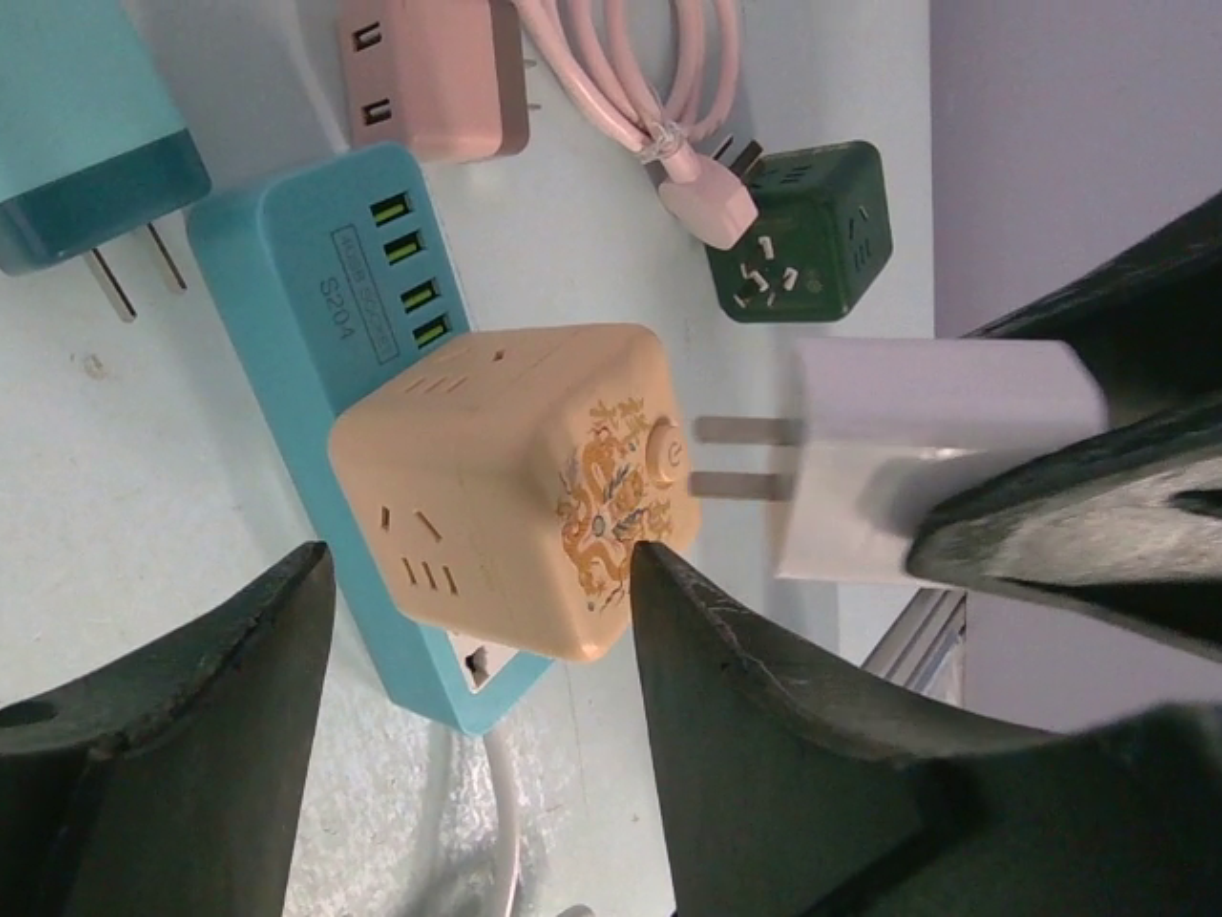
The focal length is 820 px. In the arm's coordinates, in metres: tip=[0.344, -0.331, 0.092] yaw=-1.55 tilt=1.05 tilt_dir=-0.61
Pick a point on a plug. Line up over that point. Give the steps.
Plug: pixel (20, 77)
Going straight down, the gripper lands at: (246, 507)
Error right in the picture ≈ -0.055 m
Error up in the picture ≈ 0.084 m
Picture right, in the arm's axes = (cos(yaw), sin(yaw)) = (cos(-1.55), sin(-1.55)) = (0.021, -1.000)
Picture up, in the arm's axes = (-sin(yaw), cos(yaw)) = (1.000, 0.021)
Move = error right × picture right + error up × picture up = -0.055 × (0.021, -1.000) + 0.084 × (1.000, 0.021) = (0.083, 0.057) m
Goal = tip + move = (0.344, -0.331) + (0.083, 0.057) = (0.427, -0.274) m
Distance to move = √(0.083² + 0.057²) = 0.101 m
Lined up to begin with (within 0.02 m)? 0.101 ≥ 0.02, so no
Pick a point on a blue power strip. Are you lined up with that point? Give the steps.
Blue power strip: pixel (317, 247)
Going straight down, the gripper lands at: (246, 507)
Error right in the picture ≈ 0.002 m
Error up in the picture ≈ 0.061 m
Picture right, in the arm's axes = (cos(yaw), sin(yaw)) = (cos(-1.55), sin(-1.55)) = (0.021, -1.000)
Picture up, in the arm's axes = (-sin(yaw), cos(yaw)) = (1.000, 0.021)
Move = error right × picture right + error up × picture up = 0.002 × (0.021, -1.000) + 0.061 × (1.000, 0.021) = (0.061, -0.001) m
Goal = tip + move = (0.344, -0.331) + (0.061, -0.001) = (0.405, -0.332) m
Distance to move = √(0.061² + (-0.001)²) = 0.061 m
Lined up (within 0.02 m)? 0.061 ≥ 0.02, so no
